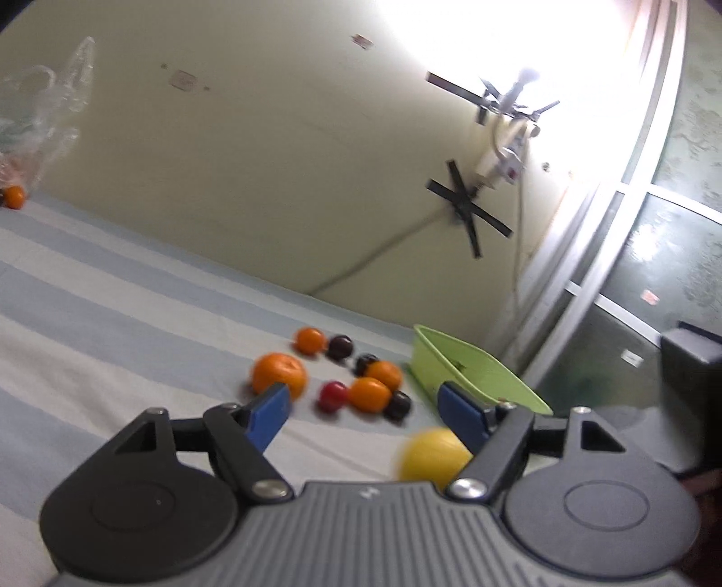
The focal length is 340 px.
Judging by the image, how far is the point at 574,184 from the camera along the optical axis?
0.629m

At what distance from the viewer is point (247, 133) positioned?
38.6 cm

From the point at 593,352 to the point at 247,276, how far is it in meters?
0.616

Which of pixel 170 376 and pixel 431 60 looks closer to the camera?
pixel 170 376

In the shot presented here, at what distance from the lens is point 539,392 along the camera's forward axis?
60.6 centimetres

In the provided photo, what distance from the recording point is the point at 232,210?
16.84 inches

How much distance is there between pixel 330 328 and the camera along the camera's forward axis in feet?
1.396

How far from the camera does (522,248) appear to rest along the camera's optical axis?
66.9 centimetres

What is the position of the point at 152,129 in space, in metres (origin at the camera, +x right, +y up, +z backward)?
(-0.286, 0.238, -0.328)

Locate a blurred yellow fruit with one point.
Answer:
(431, 454)

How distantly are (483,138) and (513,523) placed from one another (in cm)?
60.8

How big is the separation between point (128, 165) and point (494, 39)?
2.072 feet

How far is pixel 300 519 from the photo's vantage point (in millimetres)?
52

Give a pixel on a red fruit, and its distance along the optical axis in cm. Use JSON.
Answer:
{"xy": [333, 396], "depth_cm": 24.6}

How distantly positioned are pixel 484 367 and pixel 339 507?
47.4 centimetres

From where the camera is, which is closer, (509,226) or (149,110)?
(149,110)

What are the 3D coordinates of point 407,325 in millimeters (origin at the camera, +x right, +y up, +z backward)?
(75, -29, -642)

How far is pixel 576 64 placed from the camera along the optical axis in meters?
0.479

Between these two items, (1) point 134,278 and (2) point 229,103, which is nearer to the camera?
(1) point 134,278
